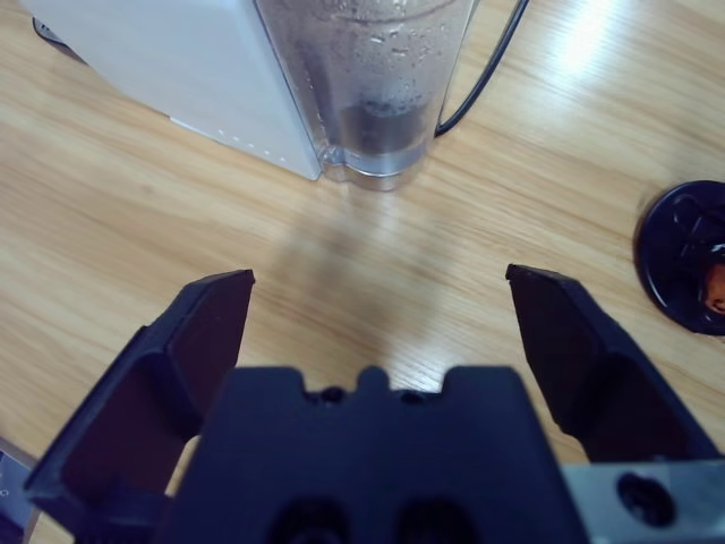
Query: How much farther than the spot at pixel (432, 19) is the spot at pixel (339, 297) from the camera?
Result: 13.4 centimeters
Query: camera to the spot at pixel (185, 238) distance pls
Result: 24.8 centimeters
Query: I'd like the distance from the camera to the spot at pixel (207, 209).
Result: 25.0 centimeters
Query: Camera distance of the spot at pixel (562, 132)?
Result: 25.1 centimeters
